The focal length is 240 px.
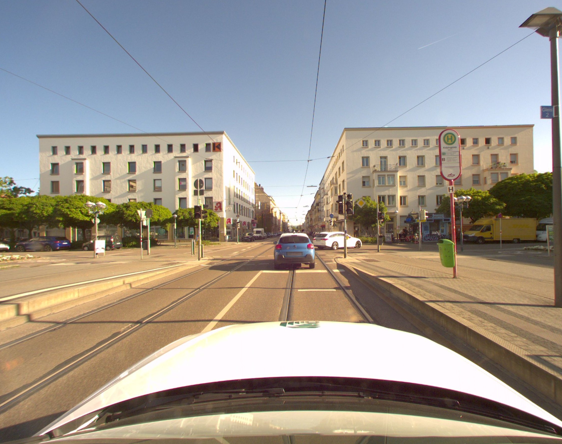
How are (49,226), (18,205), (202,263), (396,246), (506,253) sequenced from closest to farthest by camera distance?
(202,263) < (506,253) < (396,246) < (18,205) < (49,226)

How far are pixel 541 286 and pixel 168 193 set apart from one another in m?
43.6

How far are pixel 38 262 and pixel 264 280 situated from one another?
15.4 meters

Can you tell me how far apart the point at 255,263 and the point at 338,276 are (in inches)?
211

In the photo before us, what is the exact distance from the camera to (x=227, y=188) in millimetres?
42143

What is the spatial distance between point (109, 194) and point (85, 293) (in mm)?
43014

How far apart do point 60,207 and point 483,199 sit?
47606mm

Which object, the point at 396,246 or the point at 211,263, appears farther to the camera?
the point at 396,246

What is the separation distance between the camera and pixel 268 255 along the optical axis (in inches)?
638

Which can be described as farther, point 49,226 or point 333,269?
point 49,226

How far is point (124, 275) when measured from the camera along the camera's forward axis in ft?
26.2

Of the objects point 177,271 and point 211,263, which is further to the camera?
point 211,263

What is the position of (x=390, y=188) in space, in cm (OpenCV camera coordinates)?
(1744, -524, 3734)

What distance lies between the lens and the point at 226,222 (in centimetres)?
4028

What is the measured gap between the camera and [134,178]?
41.4 metres

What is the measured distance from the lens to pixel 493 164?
1461 inches

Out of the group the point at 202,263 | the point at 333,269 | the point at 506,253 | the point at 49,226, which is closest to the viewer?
the point at 333,269

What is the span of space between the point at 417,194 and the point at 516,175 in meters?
12.1

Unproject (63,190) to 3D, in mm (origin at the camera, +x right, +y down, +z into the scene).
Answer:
(-35456, -5042, 42248)

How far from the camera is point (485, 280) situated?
19.0 feet

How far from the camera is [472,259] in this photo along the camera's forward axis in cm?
1160

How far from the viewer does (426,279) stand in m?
5.72

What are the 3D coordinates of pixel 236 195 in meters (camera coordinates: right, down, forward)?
(-8.62, -5.17, 49.30)
